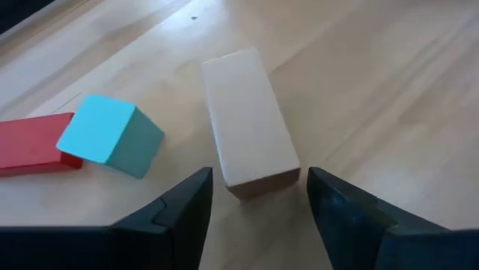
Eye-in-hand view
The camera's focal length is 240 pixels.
Would pushing the red block at (30,141) toward the gripper mean moving it rightward in the camera's view? Answer: yes
Counting items across the picture from one side, which side, right or left, should you count from for the red block at (30,141) to be counted before the teal cube at (111,135)? Answer: left
Hand placement for shoving the teal cube at (111,135) toward the gripper: right or left side of it, from the camera's view? Answer: left
